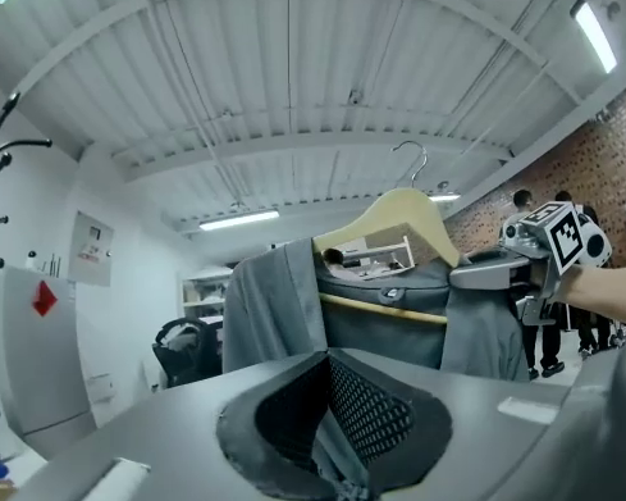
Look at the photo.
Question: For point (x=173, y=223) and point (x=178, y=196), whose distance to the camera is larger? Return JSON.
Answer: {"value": "point (x=173, y=223)"}

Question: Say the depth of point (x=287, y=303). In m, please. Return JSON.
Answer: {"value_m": 0.22}

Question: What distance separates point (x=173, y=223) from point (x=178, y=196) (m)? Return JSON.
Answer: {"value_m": 0.70}

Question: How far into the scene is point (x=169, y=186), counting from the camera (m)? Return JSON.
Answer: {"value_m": 2.12}

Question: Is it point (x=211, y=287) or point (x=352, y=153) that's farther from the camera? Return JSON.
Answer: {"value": "point (x=211, y=287)"}

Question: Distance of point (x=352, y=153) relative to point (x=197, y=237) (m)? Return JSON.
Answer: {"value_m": 3.17}

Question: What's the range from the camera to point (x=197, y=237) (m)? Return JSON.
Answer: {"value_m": 3.48}

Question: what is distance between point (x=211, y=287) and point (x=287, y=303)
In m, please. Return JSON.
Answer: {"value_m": 3.48}

